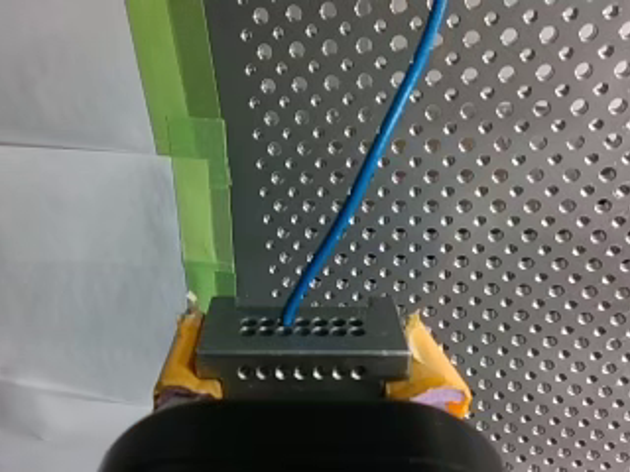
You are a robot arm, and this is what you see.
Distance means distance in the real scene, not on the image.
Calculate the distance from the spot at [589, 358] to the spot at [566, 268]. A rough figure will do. Around 0.07 m, point to point.
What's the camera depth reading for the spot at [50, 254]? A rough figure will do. About 0.47 m.
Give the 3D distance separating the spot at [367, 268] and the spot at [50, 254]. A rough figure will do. I get 0.26 m.
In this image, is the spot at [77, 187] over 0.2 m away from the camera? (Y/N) Y.
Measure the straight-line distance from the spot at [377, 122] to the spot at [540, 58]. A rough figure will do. Approximately 0.10 m.
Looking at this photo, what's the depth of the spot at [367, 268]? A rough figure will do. Roughly 0.41 m.
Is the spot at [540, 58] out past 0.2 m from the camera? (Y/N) Y.
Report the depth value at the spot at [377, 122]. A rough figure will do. Roughly 0.37 m.
